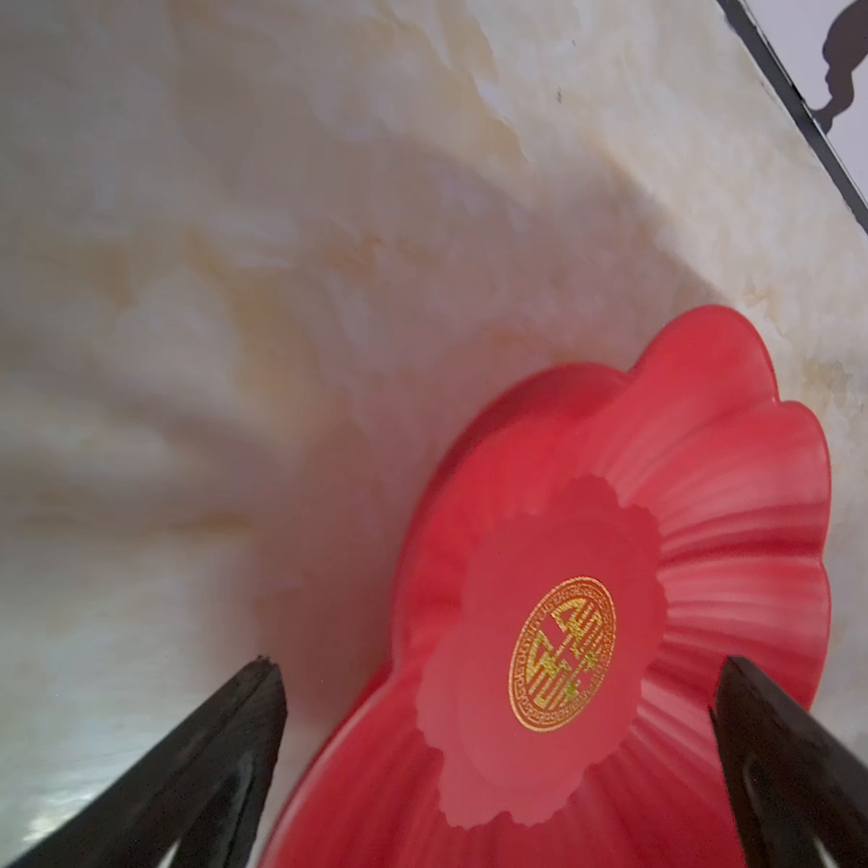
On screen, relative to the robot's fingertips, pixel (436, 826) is lower.
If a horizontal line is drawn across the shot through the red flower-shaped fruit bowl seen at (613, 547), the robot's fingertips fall below it.
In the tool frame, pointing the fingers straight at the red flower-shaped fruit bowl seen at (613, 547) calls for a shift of 2.0 inches to the right and 1.9 inches down.
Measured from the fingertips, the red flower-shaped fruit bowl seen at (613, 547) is 4.7 inches away.
